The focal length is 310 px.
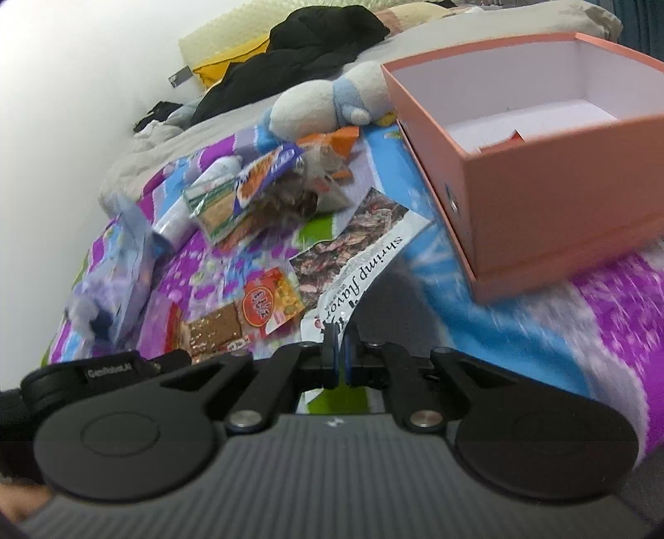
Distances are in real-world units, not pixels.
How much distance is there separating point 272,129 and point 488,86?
1.191 feet

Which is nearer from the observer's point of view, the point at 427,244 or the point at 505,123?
the point at 427,244

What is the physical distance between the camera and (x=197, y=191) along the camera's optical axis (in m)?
0.466

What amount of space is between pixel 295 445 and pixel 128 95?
92.04 inches

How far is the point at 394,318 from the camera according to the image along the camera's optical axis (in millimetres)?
223

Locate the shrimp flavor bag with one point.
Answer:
(365, 252)

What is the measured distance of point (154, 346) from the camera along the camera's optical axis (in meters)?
0.290

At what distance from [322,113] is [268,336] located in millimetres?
353

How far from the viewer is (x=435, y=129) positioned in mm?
161

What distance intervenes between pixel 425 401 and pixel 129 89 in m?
2.400

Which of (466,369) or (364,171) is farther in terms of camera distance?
(364,171)

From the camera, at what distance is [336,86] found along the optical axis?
17.48 inches

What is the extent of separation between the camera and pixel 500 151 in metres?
0.122

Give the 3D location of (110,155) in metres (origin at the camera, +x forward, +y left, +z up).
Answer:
(1.323, 1.280, 0.565)

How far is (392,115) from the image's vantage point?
0.463 meters

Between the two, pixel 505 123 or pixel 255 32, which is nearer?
pixel 505 123

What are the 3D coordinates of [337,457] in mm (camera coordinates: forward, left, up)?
(46, 0, -35)

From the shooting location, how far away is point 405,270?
10.00 inches
